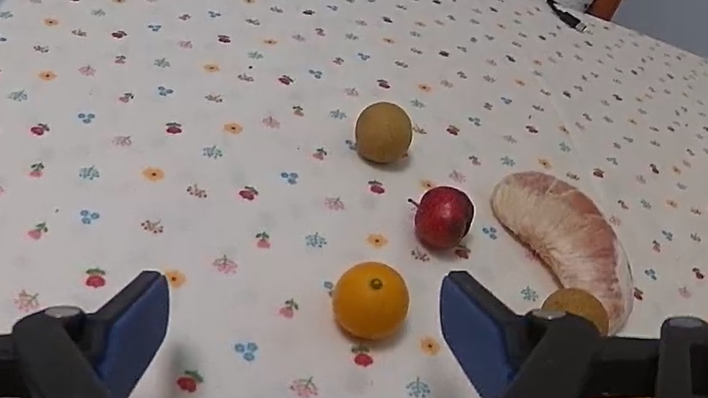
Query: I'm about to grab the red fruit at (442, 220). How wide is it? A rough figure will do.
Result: 22 millimetres
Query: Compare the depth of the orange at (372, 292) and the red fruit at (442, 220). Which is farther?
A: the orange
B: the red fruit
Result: B
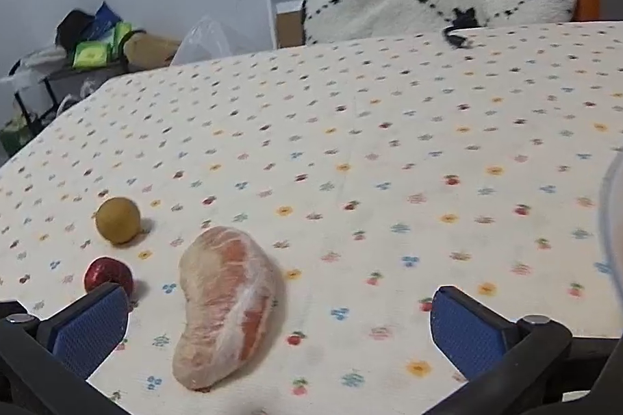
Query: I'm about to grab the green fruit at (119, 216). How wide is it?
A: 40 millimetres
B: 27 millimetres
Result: B
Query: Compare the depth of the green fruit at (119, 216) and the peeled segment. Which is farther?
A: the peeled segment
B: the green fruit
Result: B
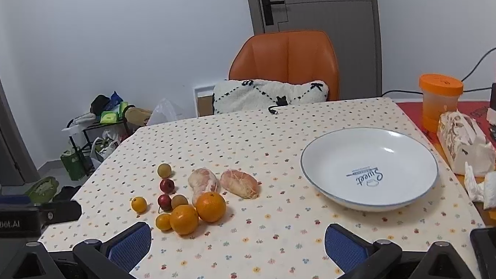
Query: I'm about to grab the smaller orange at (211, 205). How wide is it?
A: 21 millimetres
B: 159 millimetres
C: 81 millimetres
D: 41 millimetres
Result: D
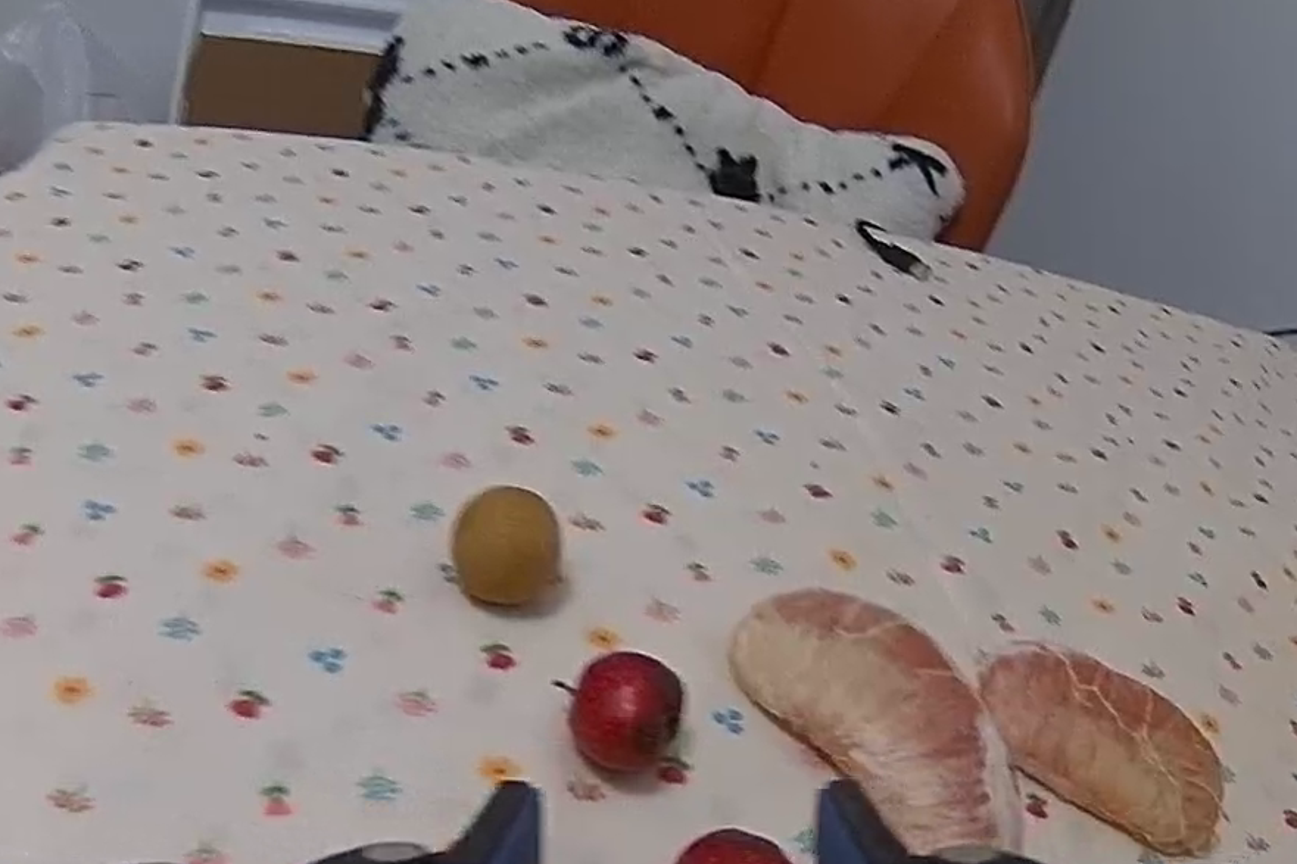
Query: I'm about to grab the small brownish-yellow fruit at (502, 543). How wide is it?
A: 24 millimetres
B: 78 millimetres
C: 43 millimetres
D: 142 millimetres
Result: A
